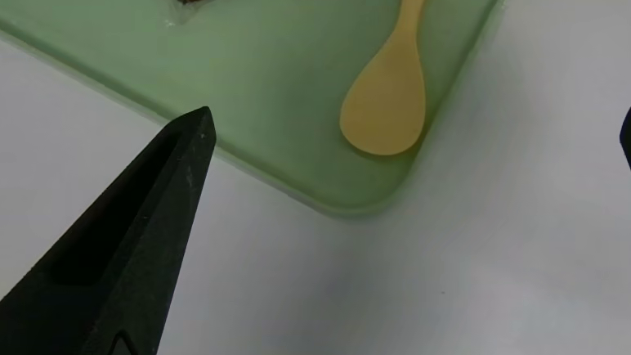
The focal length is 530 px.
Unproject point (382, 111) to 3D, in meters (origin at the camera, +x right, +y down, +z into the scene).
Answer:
(0.034, -0.033, 0.261)

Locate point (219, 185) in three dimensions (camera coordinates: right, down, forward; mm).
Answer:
(-49, 4, 284)

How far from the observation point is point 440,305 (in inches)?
10.16

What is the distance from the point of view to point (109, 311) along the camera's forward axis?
0.242ft

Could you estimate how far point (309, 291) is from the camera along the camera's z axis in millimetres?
271

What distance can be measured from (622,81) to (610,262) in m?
0.090

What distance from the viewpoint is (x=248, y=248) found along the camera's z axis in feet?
0.914

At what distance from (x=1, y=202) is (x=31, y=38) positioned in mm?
93

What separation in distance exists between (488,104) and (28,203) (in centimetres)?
25.1

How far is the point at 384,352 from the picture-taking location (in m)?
0.262

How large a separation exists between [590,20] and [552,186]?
0.289 feet

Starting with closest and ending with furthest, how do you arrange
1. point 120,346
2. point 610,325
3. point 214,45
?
point 120,346 → point 610,325 → point 214,45

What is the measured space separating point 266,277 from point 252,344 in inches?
1.33

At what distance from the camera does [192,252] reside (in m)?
0.284

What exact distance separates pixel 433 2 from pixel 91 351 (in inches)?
9.66

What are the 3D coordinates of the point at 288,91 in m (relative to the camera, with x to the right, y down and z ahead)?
(-0.013, -0.046, 0.280)

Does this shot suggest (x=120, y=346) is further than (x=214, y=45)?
No

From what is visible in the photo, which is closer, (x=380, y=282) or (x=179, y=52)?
(x=380, y=282)

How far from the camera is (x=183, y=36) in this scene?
29.3 cm

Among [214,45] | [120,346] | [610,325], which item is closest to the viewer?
[120,346]

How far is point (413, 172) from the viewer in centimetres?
26.5

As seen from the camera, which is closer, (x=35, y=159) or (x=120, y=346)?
(x=120, y=346)

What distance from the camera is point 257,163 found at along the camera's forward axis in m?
0.280
